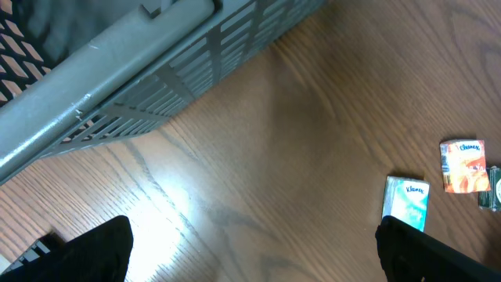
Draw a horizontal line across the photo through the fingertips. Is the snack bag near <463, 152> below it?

No.

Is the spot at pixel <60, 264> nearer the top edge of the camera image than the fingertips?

No.

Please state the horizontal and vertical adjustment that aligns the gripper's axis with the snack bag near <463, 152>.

Go 29.8 cm to the right and 9.7 cm down.

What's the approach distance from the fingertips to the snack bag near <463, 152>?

24.2 cm forward.

